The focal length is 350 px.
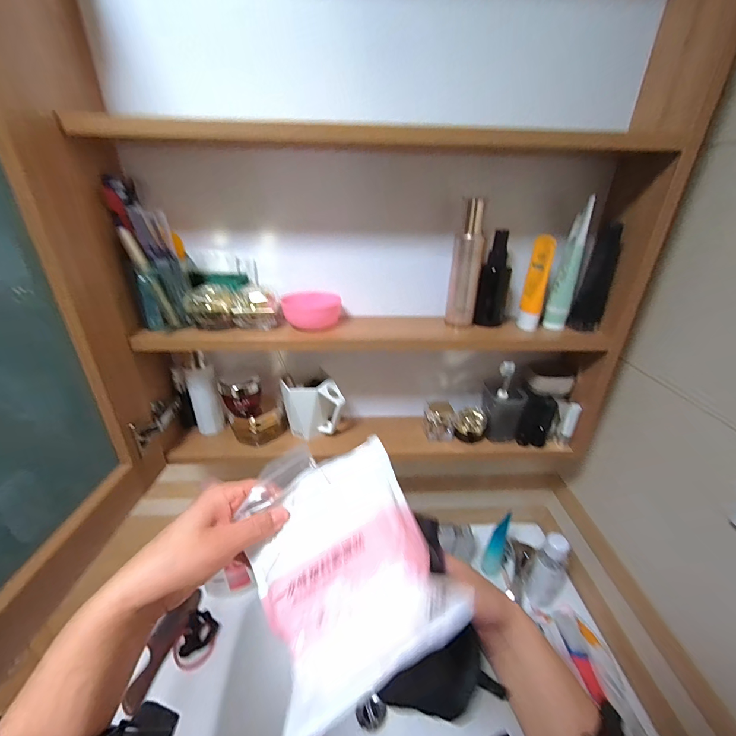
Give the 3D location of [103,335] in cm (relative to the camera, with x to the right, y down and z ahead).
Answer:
(-31.2, -3.9, 40.8)

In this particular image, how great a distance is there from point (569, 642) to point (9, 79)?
1028 millimetres

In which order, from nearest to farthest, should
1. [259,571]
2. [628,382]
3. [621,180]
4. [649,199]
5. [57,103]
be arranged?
[259,571] < [57,103] < [649,199] < [621,180] < [628,382]

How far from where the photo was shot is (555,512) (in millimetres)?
787

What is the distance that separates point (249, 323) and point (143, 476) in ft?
0.863

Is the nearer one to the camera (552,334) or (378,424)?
(552,334)

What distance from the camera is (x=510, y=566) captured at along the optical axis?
2.407 ft

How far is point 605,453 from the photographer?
672 millimetres

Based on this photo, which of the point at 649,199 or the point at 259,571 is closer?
the point at 259,571

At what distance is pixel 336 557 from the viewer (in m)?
0.251

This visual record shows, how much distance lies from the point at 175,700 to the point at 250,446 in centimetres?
42.0

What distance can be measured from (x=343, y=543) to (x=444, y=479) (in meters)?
0.561

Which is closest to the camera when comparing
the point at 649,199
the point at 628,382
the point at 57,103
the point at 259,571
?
the point at 259,571

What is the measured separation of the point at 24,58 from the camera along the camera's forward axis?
1.041ft

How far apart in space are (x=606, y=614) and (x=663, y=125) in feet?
2.491

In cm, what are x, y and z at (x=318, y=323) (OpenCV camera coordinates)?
(-7.2, -6.4, 50.0)

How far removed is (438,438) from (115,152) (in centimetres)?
62.0

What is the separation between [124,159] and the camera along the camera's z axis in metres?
0.453

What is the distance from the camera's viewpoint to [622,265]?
46.2 cm

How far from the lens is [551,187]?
51.9 cm

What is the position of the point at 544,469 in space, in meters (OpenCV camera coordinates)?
(0.370, 0.212, 0.726)

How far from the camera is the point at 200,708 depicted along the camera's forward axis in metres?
0.555
